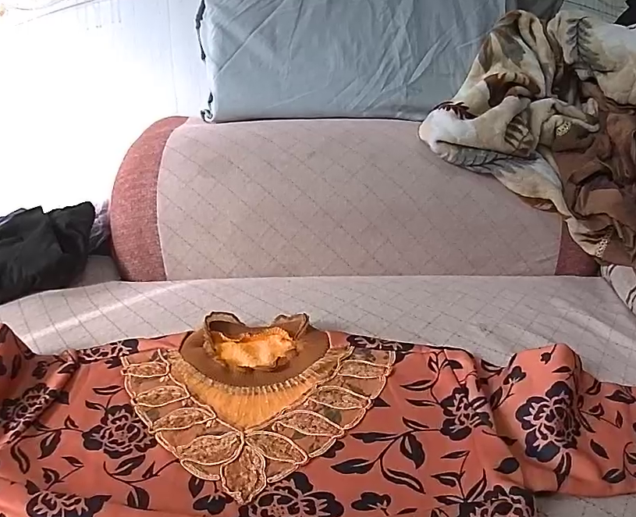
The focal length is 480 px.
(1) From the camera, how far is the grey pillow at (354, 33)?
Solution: Its depth is about 30.2in.
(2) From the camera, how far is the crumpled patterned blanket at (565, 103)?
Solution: Its depth is about 27.5in.
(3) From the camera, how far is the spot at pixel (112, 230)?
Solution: Its depth is about 28.7in.
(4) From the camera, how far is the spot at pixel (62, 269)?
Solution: Its depth is about 25.4in.
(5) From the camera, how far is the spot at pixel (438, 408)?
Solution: Its depth is about 16.4in.
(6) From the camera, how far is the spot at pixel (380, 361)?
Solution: Its depth is about 18.7in.
